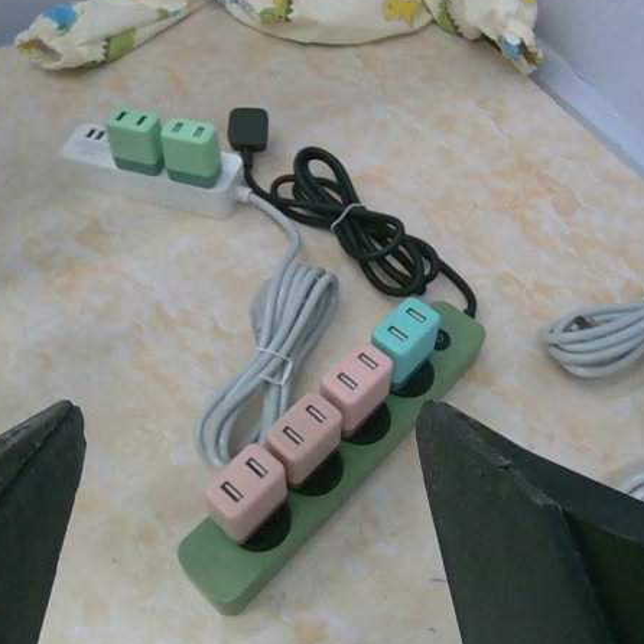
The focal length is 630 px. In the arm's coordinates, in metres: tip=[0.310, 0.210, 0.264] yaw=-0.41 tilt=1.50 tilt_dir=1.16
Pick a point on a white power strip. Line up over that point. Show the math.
White power strip: pixel (94, 173)
Spot straight below the gripper: (262, 629)
Gap right in the picture ≈ -0.149 m
Gap up in the picture ≈ 0.358 m
Picture right, in the arm's axes = (cos(yaw), sin(yaw)) = (cos(-0.41), sin(-0.41)) = (0.917, -0.399)
Picture up, in the arm's axes = (-sin(yaw), cos(yaw)) = (0.399, 0.917)
Move = gap right × picture right + gap up × picture up = -0.149 × (0.917, -0.399) + 0.358 × (0.399, 0.917) = (0.006, 0.388) m
Target = tip + move = (0.310, 0.210) + (0.006, 0.388) = (0.316, 0.598) m
Distance to move = √(0.006² + 0.388²) = 0.388 m
Already lined up (within 0.02 m)? 0.388 ≥ 0.02, so no
